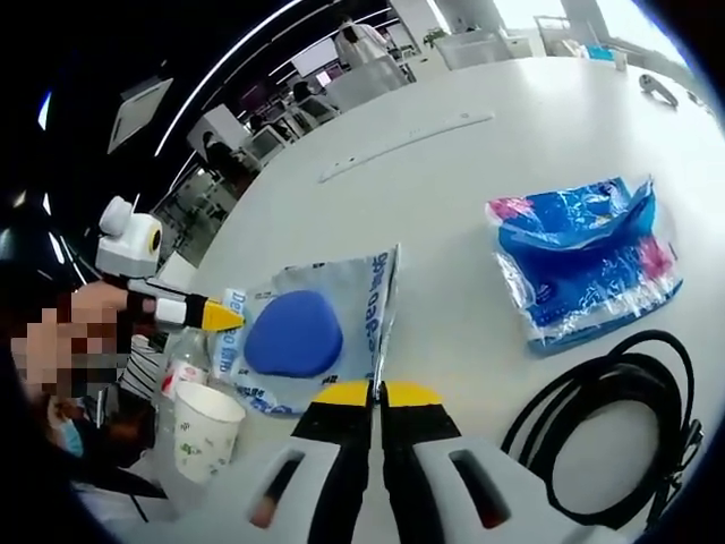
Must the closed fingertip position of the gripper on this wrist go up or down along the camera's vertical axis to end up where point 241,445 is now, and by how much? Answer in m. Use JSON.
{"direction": "down", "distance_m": 0.096}

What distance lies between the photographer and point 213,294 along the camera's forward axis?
0.358 meters

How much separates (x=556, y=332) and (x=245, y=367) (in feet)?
0.794

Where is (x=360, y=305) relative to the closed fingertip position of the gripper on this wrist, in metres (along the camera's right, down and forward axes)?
(-0.020, -0.035, 0.037)

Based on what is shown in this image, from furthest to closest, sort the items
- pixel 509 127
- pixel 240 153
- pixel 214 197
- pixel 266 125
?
pixel 214 197
pixel 240 153
pixel 266 125
pixel 509 127

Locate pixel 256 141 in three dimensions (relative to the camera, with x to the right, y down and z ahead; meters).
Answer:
(-1.354, -1.573, 2.208)

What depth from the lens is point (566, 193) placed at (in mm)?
126

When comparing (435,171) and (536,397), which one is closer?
(536,397)

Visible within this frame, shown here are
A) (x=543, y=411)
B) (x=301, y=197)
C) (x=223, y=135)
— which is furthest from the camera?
(x=223, y=135)

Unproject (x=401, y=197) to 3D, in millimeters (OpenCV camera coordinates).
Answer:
(29, -80, 233)

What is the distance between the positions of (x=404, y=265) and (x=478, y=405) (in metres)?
0.112

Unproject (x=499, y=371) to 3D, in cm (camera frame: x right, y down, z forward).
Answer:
(6.6, 4.9, 10.6)

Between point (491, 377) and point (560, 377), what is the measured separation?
39 mm

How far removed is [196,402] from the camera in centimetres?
12.8

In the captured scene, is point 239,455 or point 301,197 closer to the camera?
point 239,455

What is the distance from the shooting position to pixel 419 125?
336 mm

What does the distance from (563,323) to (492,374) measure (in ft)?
0.156

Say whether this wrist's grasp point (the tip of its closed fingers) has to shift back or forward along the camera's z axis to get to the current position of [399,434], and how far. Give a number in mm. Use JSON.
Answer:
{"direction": "back", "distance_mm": 60}

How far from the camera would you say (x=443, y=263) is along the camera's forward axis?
163 millimetres

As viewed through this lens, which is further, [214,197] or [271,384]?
[214,197]

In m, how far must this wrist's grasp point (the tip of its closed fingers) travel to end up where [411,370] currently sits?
0.012

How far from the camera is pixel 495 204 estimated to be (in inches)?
5.81

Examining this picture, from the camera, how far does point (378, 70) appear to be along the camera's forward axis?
1.011 m

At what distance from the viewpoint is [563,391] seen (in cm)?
7.8

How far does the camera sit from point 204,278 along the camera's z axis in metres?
0.446

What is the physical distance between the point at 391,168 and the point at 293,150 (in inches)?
25.40

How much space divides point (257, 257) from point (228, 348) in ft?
0.521
